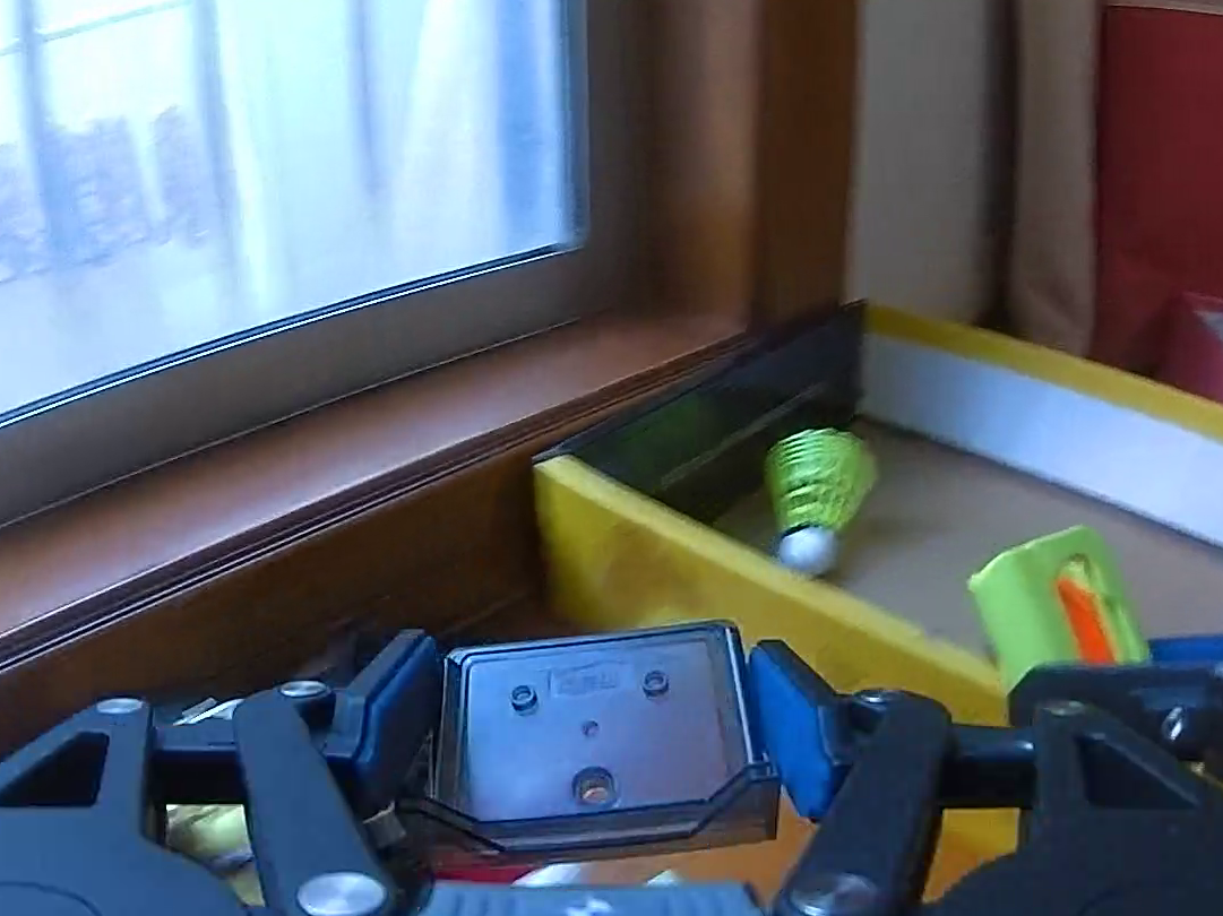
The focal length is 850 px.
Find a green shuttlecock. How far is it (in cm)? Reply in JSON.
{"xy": [821, 473], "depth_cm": 46.8}
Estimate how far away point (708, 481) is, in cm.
49.1
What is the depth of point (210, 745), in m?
0.089
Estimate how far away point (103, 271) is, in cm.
36.1
